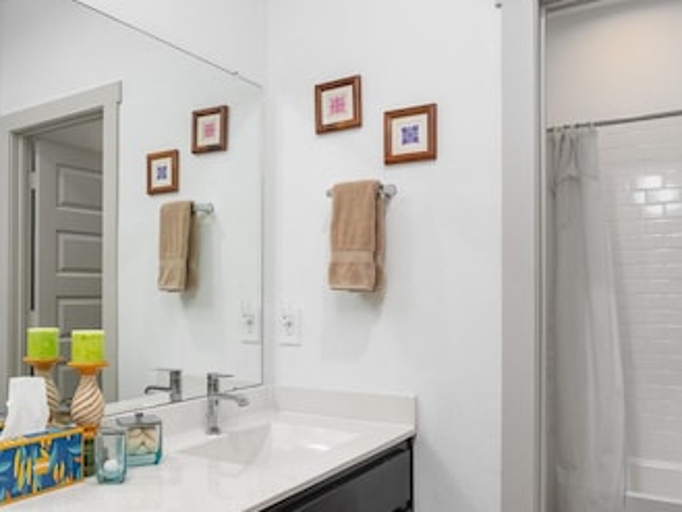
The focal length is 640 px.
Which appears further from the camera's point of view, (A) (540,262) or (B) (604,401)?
(B) (604,401)

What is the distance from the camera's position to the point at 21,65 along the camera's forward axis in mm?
1438

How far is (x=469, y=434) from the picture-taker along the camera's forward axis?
1.89 metres

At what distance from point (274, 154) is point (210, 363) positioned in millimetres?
774

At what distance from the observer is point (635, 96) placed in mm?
3210

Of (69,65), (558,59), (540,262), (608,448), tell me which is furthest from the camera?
(558,59)

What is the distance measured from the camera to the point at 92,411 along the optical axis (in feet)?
4.53

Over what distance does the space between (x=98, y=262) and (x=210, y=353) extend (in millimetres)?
530

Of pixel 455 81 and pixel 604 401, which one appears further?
pixel 604 401

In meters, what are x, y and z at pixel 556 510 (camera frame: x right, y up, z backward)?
(0.91, -1.09, -2.78)

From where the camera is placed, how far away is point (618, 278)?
3415mm

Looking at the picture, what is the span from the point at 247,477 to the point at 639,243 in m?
2.65

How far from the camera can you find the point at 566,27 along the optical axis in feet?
10.8

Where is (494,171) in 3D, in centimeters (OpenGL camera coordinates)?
(42, 23, -191)

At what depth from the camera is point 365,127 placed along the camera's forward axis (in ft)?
6.93

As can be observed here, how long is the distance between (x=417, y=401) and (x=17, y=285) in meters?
1.20

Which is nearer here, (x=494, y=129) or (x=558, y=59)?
(x=494, y=129)

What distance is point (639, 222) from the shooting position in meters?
3.40

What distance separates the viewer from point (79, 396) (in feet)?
4.57

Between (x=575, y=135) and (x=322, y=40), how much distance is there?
135cm

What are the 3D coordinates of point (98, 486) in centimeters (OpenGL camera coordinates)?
(-52, -49, -127)

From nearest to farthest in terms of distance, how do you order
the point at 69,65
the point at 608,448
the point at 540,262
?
the point at 69,65 < the point at 540,262 < the point at 608,448

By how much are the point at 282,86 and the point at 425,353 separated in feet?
3.48
